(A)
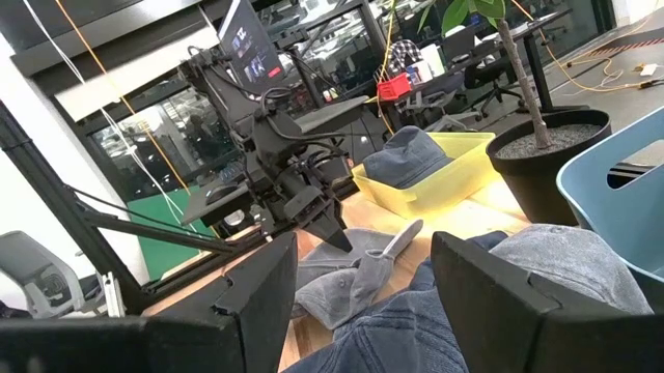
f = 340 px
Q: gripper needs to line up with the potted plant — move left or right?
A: right
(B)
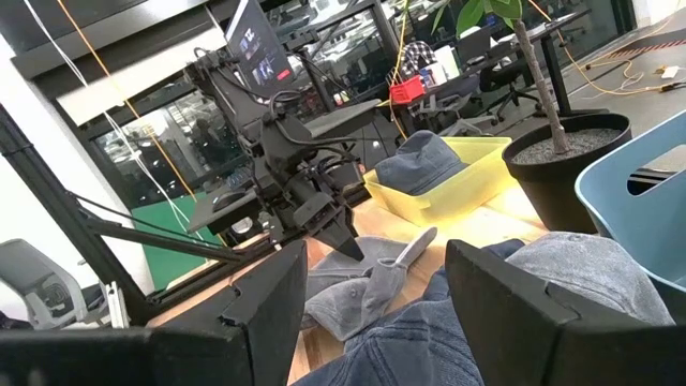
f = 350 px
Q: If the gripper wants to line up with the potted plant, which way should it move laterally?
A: right
